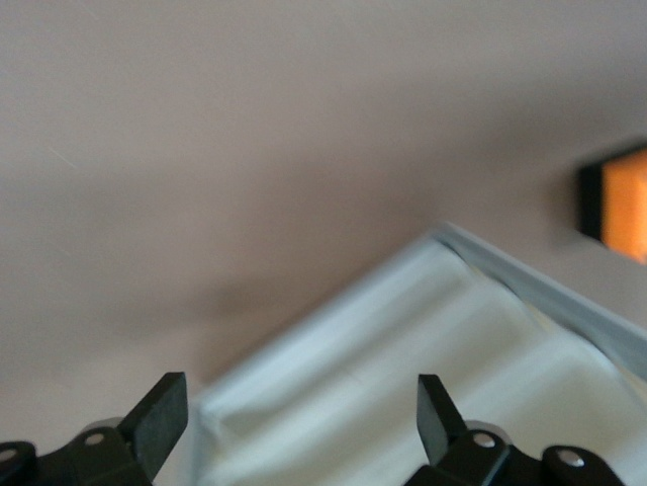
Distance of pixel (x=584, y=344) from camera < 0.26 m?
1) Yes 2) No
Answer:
1
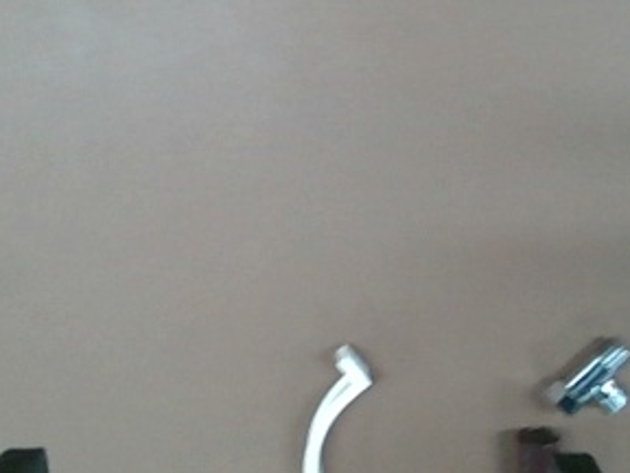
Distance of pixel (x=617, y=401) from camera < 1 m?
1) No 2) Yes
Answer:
2
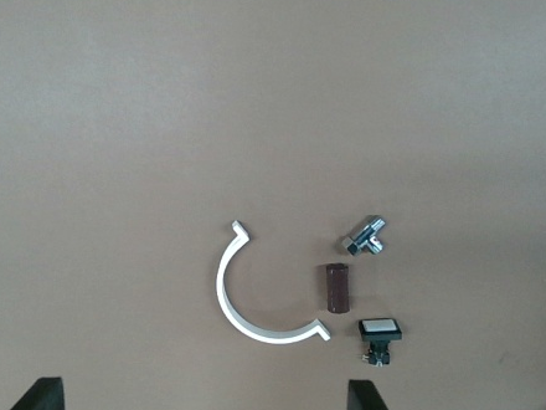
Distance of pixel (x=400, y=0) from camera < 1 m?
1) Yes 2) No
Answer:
1
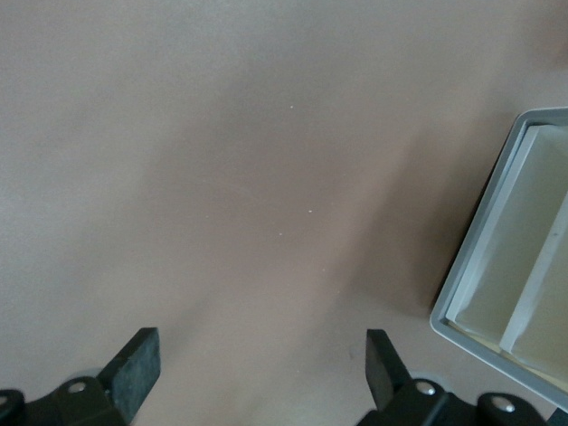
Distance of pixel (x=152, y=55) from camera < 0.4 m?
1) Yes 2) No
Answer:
1
